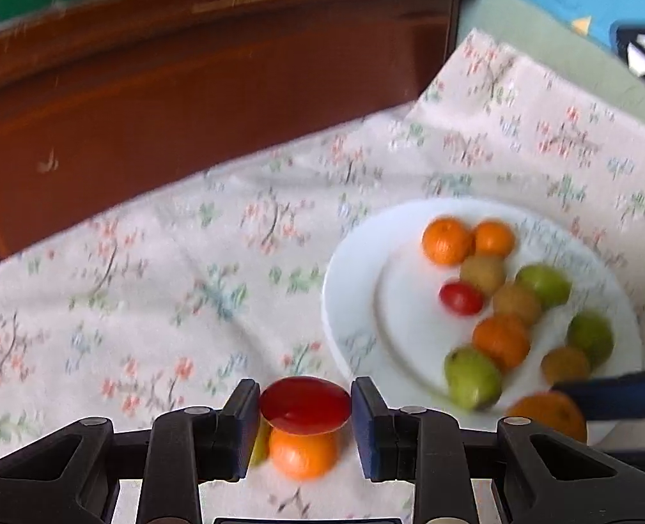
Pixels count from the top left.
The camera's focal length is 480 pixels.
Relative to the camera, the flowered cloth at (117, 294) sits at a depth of 28 cm.
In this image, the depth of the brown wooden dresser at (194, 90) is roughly 31 cm.
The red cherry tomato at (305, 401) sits 14 cm from the camera.
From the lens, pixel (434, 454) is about 8 cm away.
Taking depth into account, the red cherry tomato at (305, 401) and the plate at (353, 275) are 15 cm apart.
